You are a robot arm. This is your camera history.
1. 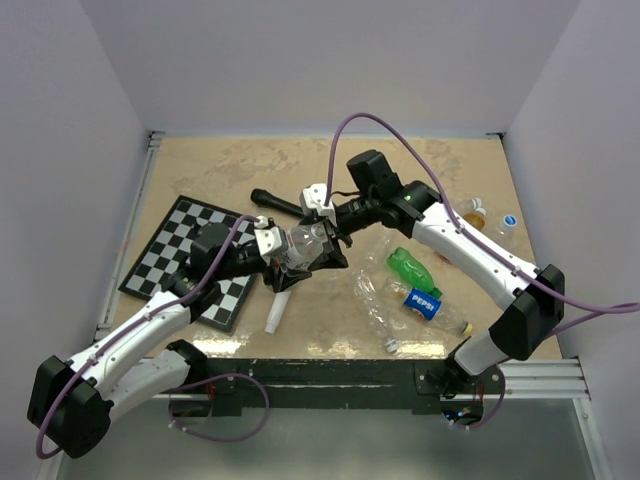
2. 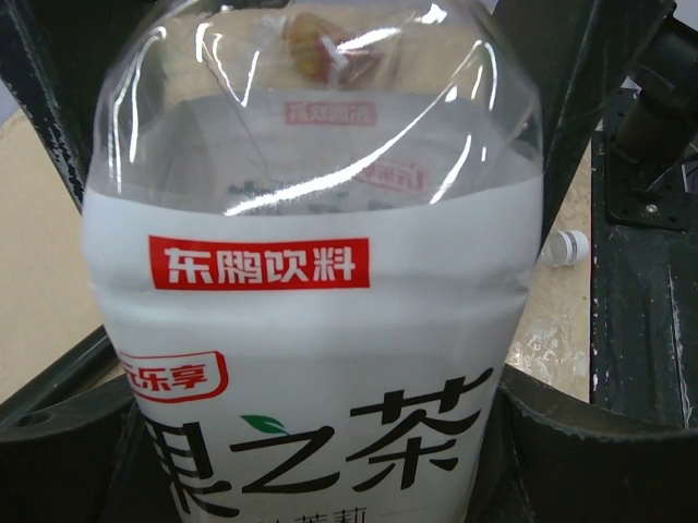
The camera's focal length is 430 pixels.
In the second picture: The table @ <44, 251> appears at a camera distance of 422 millimetres.
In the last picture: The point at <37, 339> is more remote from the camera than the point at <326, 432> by 307 millimetres.
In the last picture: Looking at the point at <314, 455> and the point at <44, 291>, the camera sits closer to the point at <314, 455>.
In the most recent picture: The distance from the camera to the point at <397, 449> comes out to 69 millimetres.
